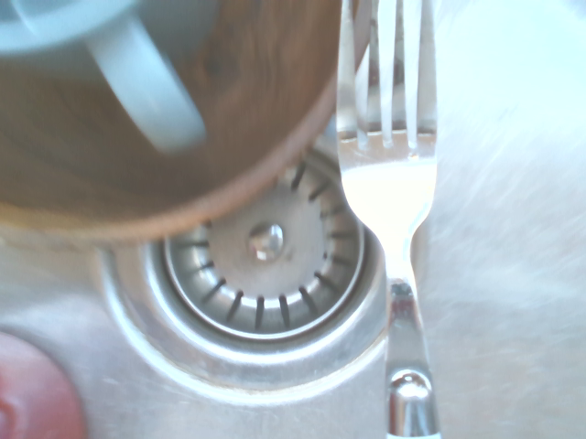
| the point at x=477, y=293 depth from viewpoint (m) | 0.228 |
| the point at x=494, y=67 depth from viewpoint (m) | 0.228 |
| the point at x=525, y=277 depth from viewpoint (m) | 0.227 |
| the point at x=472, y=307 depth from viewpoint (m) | 0.227 |
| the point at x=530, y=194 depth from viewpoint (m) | 0.227 |
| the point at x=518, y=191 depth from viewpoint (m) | 0.228 |
